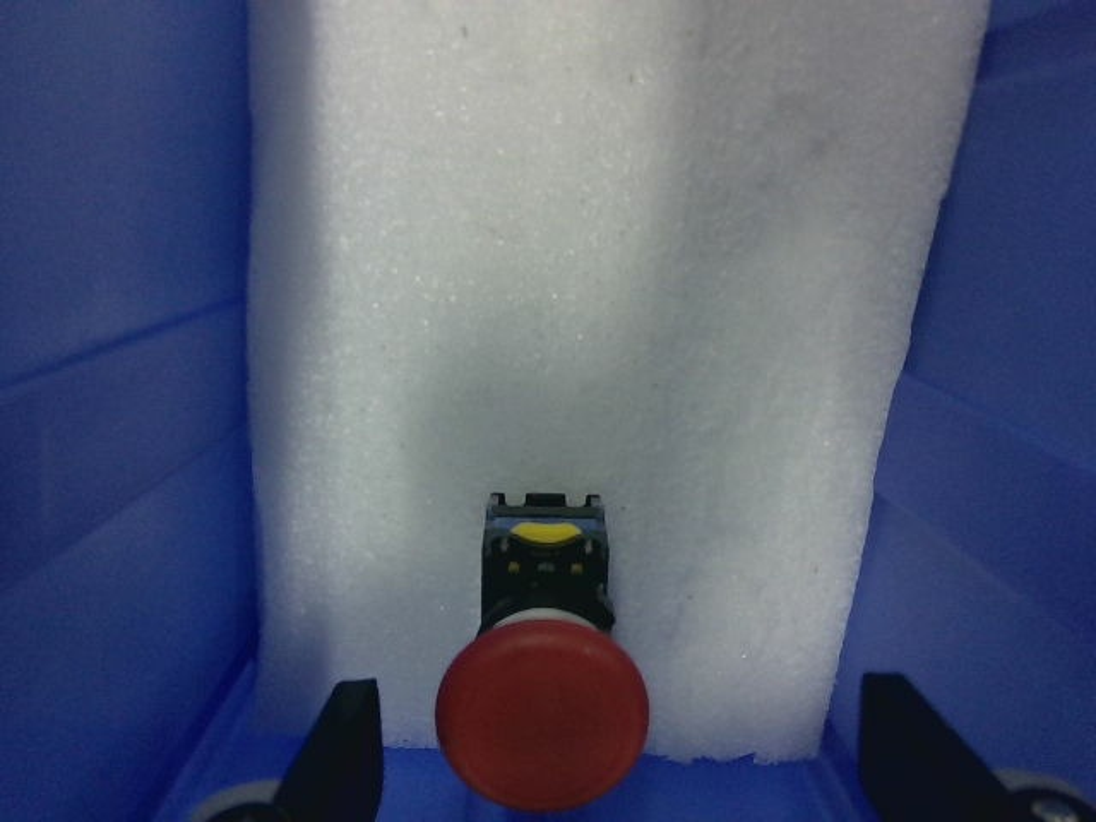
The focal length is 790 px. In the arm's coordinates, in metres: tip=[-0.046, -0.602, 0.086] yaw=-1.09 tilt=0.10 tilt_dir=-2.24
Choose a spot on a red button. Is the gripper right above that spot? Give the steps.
Red button: at (542, 701)
Going straight down, the gripper lands at: (614, 698)
Error right in the picture ≈ -0.015 m
Error up in the picture ≈ 0.012 m
Picture right, in the arm's axes = (cos(yaw), sin(yaw)) = (cos(-1.09), sin(-1.09)) = (0.462, -0.887)
Picture up, in the arm's axes = (-sin(yaw), cos(yaw)) = (0.887, 0.462)
Move = error right × picture right + error up × picture up = -0.015 × (0.462, -0.887) + 0.012 × (0.887, 0.462) = (0.004, 0.019) m
New position = tip + move = (-0.046, -0.602) + (0.004, 0.019) = (-0.042, -0.583) m
Length of the move = √(0.004² + 0.019²) = 0.019 m
Lined up (within 0.02 m)? 0.019 < 0.02, so yes
